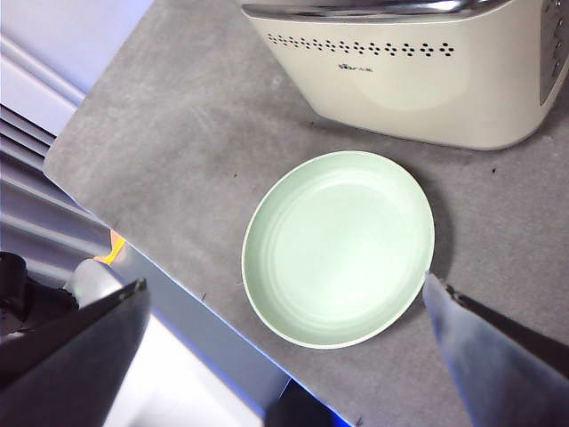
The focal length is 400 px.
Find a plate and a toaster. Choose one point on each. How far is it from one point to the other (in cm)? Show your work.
Plate: pixel (338, 245), depth: about 39.8 cm
Toaster: pixel (418, 72), depth: about 29.3 cm
Gap in the image plane: about 14.2 cm
Depth gap = 39.8 - 29.3 = 10.5 cm
Distance = sqrt(gap in the image plane^2 + depth gap^2) = sqrt(14.2^2 + 10.5^2) = 17.7 cm
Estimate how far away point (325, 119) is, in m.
0.481
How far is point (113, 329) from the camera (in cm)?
10.5
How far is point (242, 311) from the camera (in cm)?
43.0
